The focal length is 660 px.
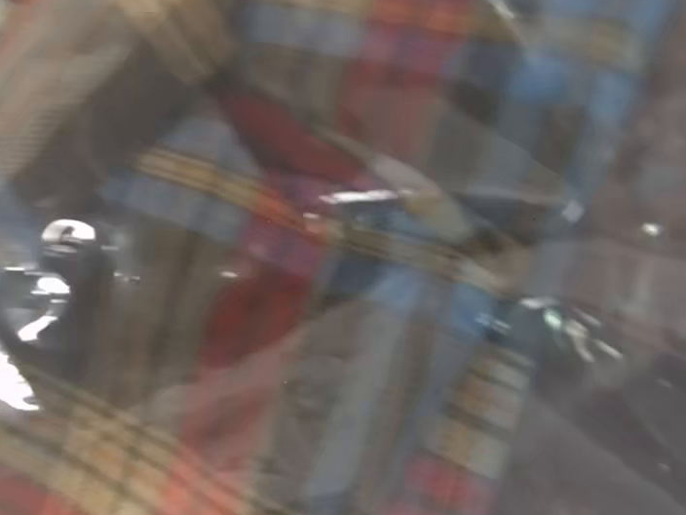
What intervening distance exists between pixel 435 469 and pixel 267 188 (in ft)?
0.222

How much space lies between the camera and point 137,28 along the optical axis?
0.497 feet

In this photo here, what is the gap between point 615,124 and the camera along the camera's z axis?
0.157 meters

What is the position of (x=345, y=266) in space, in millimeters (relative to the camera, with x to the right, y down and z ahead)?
(-1, 2, 156)

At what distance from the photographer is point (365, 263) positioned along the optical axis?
0.513 feet

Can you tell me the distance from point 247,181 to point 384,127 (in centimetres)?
3.1

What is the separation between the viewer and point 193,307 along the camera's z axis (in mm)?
155

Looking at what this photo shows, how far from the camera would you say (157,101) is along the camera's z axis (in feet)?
0.507

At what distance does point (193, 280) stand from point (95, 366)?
0.032 meters

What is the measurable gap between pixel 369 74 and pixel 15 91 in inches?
3.29

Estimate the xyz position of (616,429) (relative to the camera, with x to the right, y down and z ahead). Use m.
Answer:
(0.050, 0.032, 0.154)

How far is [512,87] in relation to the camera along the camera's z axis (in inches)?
6.19

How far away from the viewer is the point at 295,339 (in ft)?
0.512

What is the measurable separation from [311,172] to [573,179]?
51 millimetres

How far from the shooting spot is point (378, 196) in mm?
157

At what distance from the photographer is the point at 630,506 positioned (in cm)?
15.3

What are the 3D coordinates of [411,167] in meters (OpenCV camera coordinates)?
(0.013, -0.018, 0.157)

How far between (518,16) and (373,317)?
0.212ft
